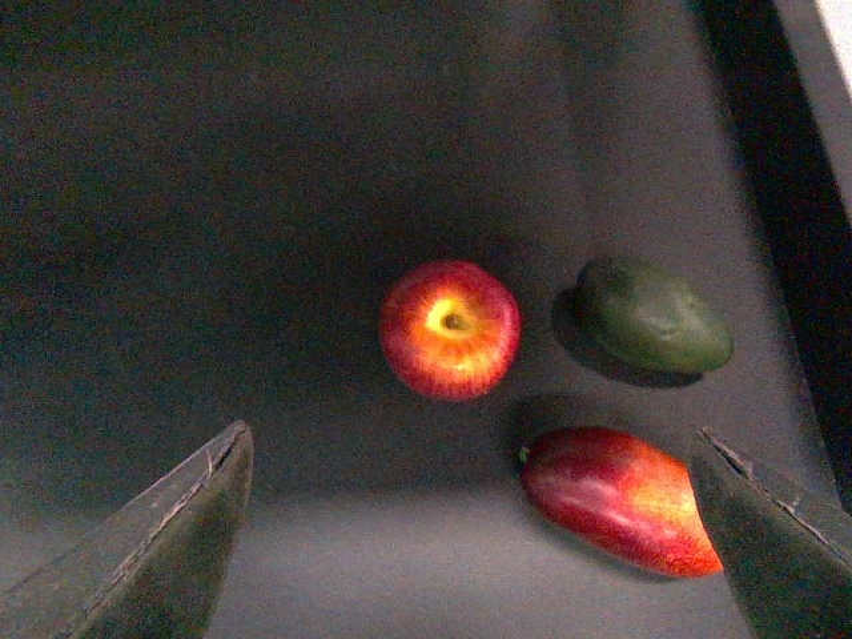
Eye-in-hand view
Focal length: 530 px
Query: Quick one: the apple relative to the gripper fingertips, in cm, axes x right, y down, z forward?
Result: (0.5, -2.1, 18.9)
